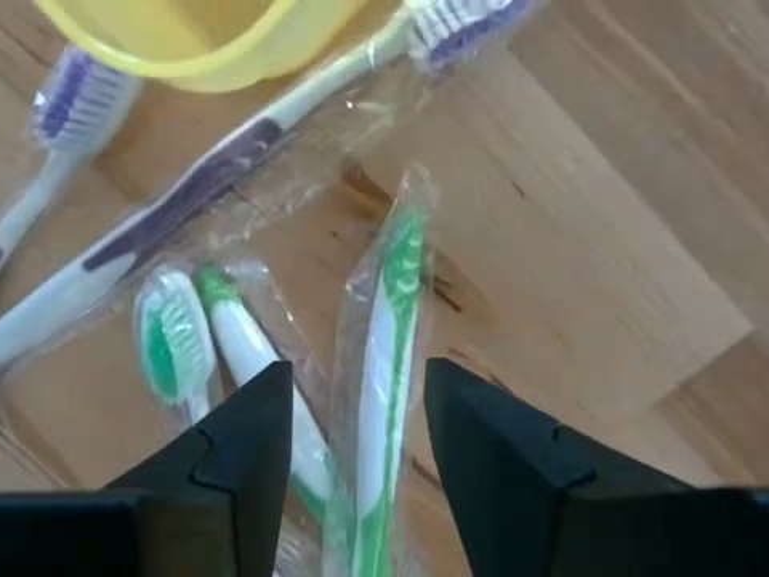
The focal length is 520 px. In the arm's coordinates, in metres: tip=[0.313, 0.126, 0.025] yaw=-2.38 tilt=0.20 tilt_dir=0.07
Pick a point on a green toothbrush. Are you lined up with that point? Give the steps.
Green toothbrush: pixel (391, 347)
Spot straight below the gripper: (375, 337)
Gap right in the picture ≈ 0.004 m
Gap up in the picture ≈ -0.002 m
Picture right, in the arm's axes = (cos(yaw), sin(yaw)) = (cos(-2.38), sin(-2.38)) = (-0.724, -0.690)
Picture up, in the arm's axes = (-sin(yaw), cos(yaw)) = (0.690, -0.724)
Move = gap right × picture right + gap up × picture up = 0.004 × (-0.724, -0.690) + (-0.002) × (0.690, -0.724) = (-0.004, -0.001) m
Goal = tip + move = (0.313, 0.126) + (-0.004, -0.001) = (0.309, 0.125) m
Length of the move = √((-0.004)² + (-0.001)²) = 0.004 m
Lined up (within 0.02 m)? 0.004 < 0.02, so yes
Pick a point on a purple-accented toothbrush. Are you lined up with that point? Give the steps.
Purple-accented toothbrush: pixel (196, 202)
Spot straight below the gripper: (375, 337)
Gap right in the picture ≈ -0.046 m
Gap up in the picture ≈ 0.034 m
Picture right, in the arm's axes = (cos(yaw), sin(yaw)) = (cos(-2.38), sin(-2.38)) = (-0.724, -0.690)
Picture up, in the arm's axes = (-sin(yaw), cos(yaw)) = (0.690, -0.724)
Move = gap right × picture right + gap up × picture up = -0.046 × (-0.724, -0.690) + 0.034 × (0.690, -0.724) = (0.057, 0.007) m
Goal = tip + move = (0.313, 0.126) + (0.057, 0.007) = (0.370, 0.133) m
Length of the move = √(0.057² + 0.007²) = 0.057 m
Lined up (within 0.02 m)? 0.057 ≥ 0.02, so no
